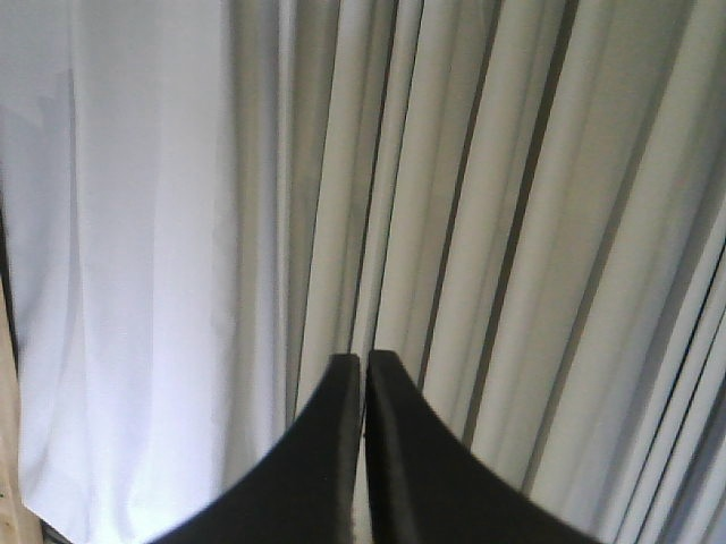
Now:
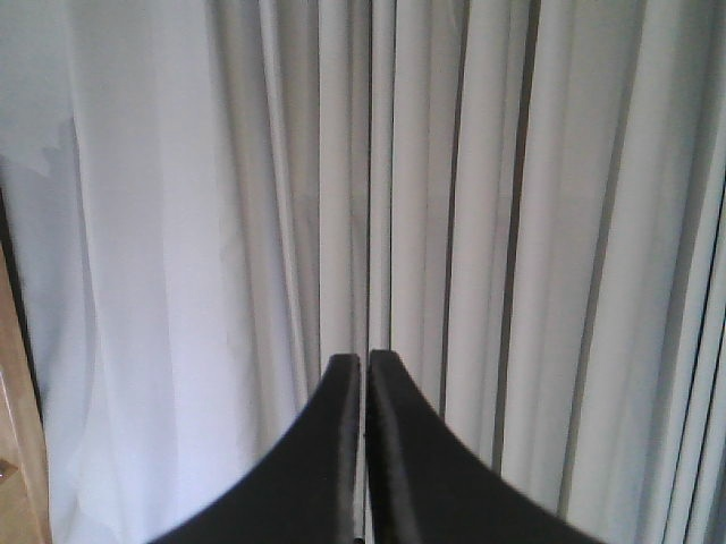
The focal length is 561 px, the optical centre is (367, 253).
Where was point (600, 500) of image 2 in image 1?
[557, 506]
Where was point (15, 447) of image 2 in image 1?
out of view
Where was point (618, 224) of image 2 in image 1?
[617, 251]
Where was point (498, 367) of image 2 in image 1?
[477, 370]
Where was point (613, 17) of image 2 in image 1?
[647, 39]
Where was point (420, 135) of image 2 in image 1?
[431, 136]
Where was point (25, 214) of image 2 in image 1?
[14, 163]
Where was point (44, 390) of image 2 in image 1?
[22, 344]
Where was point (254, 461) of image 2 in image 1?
[226, 435]
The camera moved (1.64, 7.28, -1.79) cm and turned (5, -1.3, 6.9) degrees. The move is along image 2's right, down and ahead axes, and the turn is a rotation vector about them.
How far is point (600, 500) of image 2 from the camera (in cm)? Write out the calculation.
Match in image 1: (557, 506)
Lens distortion: small
With the camera's turn undone = (557, 506) rotated by (-5, 1.3, -6.9) degrees = (614, 543)
Parallax in y = 543 - 500 = 43 px
Pixels from centre = 543 - 253 = 290 px
Depth = (focal length * move down - pixels from centre * move ahead) / parallax = (561 * 7.28 - 290 * (-1.79)) / 43 = (4084.08 - (-519.1)) / 43 = 4603.18 / 43 = 107.1 cm
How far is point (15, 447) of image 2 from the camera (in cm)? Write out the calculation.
Match in image 1: out of view, so can't triangulate
Depth ~ 99.4 cm
